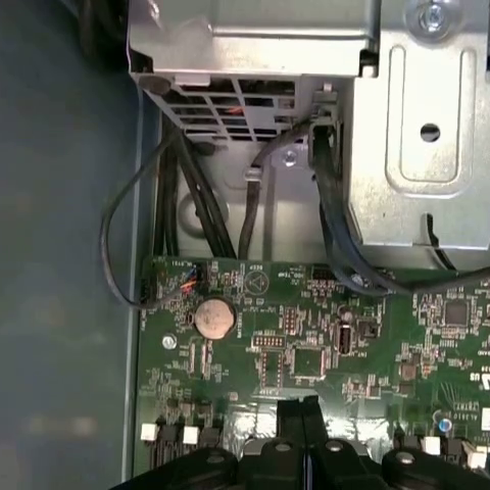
To get the silver drive cage onto the coin battery, is the required image direction down or up?

Down

If the camera stays put, does the silver drive cage need to go right or left to end up horizontally centred?

Left

Okay, so there's the silver drive cage. Is the coin battery closer to the camera than that, or farther?

Farther

